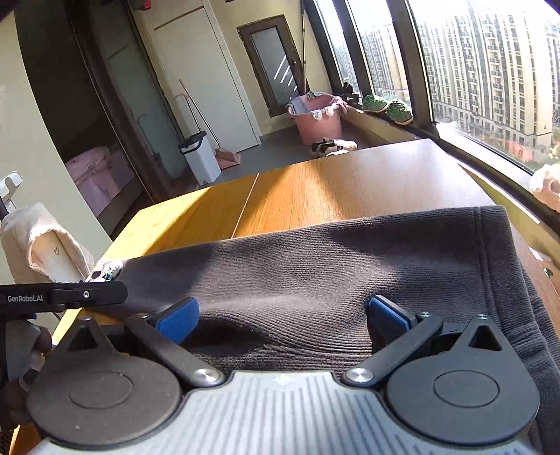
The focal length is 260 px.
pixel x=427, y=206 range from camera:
217 millimetres.
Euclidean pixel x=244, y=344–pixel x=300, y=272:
59 millimetres.
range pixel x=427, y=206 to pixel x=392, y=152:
132 millimetres.
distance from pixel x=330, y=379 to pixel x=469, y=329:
52 millimetres.
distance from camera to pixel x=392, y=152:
317 millimetres.
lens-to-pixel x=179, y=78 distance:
1971 millimetres.
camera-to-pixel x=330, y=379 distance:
56 millimetres.
